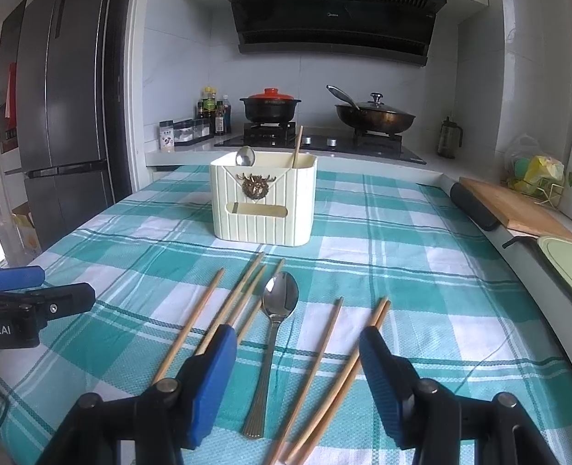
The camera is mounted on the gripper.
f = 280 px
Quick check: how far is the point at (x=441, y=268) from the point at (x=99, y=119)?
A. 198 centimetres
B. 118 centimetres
B
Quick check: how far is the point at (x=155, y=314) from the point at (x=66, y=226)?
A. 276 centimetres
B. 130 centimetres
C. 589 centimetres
B
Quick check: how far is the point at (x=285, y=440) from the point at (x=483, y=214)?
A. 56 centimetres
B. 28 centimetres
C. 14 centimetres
A
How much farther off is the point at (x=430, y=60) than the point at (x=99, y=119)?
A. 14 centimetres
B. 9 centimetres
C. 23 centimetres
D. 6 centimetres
C
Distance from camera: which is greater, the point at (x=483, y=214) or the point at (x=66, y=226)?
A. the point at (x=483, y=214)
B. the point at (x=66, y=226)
B
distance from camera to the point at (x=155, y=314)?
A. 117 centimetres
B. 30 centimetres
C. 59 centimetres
B
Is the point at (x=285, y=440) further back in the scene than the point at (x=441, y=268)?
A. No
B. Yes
A
